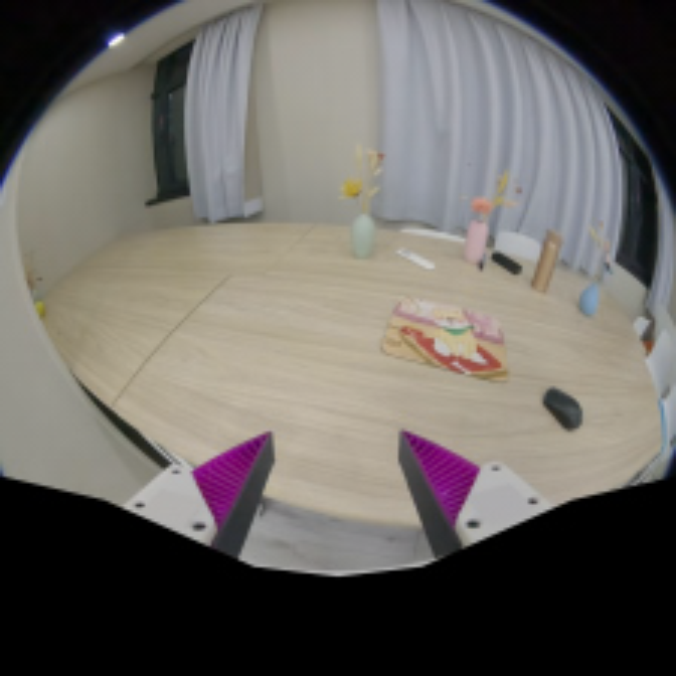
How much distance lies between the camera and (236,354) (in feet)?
1.523

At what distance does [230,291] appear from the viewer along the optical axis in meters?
0.634

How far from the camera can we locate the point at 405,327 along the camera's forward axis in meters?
0.524

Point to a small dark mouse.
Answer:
[562,405]

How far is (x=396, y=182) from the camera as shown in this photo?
115.0 centimetres

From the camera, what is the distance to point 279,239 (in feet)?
2.984

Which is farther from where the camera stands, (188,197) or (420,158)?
(188,197)

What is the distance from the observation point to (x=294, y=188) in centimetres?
132.0

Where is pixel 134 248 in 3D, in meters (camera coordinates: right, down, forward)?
(-1.090, -0.470, 1.025)

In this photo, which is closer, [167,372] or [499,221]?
[167,372]

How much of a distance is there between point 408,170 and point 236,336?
1.177 meters

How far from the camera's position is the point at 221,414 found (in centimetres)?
36.5

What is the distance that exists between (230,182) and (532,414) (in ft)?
5.143

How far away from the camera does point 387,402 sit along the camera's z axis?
0.390m

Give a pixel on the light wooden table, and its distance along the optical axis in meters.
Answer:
(273, 333), 0.511 meters

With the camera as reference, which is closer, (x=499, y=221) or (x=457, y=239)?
(x=457, y=239)

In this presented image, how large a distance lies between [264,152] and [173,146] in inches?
32.74

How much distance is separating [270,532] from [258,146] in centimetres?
190.1

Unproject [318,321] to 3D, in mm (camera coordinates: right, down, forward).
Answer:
(-41, -32, 539)
